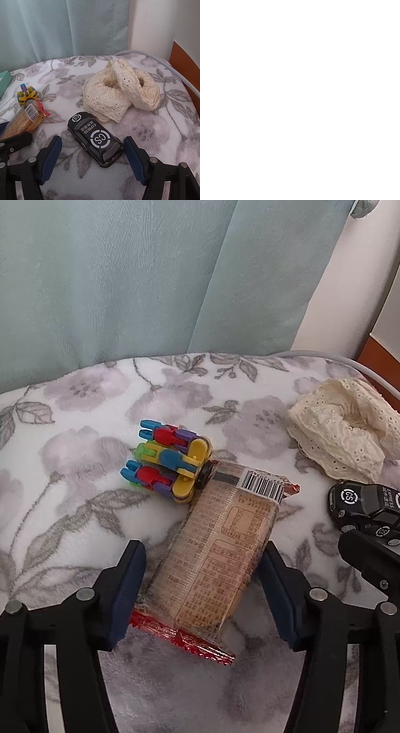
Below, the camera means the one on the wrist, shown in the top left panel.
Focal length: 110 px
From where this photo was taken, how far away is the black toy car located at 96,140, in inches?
About 3.8 inches.
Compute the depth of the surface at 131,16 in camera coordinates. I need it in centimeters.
About 19.4 centimeters.
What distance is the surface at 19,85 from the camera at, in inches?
About 8.6 inches.
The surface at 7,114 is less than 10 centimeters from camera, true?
No.
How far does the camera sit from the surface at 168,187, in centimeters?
About 7.4 centimeters.
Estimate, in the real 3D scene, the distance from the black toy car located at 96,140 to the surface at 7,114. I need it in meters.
About 0.186 meters.
